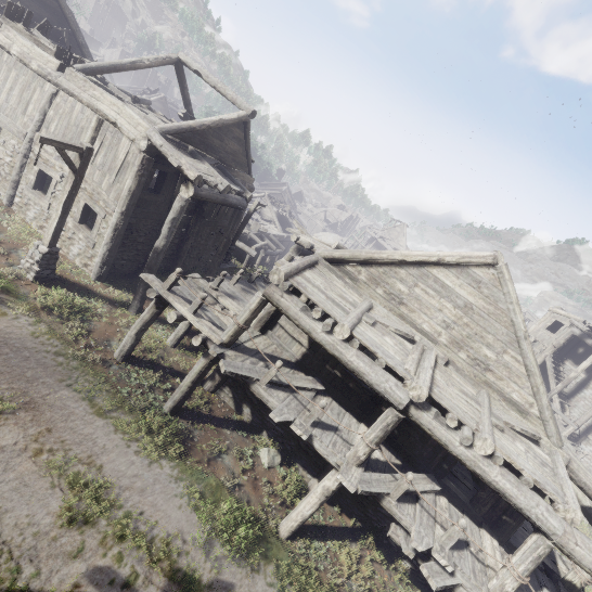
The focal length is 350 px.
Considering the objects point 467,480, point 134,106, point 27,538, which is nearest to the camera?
point 27,538

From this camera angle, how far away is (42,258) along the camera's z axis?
36.6 ft

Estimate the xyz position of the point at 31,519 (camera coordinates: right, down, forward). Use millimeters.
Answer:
(-4815, 4088, 6265)

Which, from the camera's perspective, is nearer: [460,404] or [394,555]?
[460,404]

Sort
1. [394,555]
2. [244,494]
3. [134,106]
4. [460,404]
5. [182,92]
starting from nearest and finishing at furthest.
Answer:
[460,404] < [244,494] < [394,555] < [134,106] < [182,92]

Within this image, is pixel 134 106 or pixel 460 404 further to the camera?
pixel 134 106

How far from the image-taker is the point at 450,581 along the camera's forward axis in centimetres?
781

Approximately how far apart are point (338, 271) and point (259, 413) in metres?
5.49

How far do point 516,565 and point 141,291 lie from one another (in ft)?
43.6

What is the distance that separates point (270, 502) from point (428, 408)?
5.29m

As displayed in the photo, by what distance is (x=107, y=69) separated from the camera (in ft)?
46.7

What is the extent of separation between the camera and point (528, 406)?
9.58 meters

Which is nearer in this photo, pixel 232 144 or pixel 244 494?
pixel 244 494

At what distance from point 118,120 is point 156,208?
3.32 meters

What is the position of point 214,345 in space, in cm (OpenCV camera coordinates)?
(-224, 135, 947)

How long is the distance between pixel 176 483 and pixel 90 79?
15.1 meters

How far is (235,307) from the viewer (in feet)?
39.0

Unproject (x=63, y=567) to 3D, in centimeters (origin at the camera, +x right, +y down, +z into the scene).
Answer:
(-406, 475, 600)

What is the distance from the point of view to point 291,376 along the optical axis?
1016cm

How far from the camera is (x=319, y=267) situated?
35.5ft

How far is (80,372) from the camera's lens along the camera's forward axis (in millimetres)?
9531

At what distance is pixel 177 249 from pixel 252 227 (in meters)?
19.3

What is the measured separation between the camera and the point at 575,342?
1056 inches
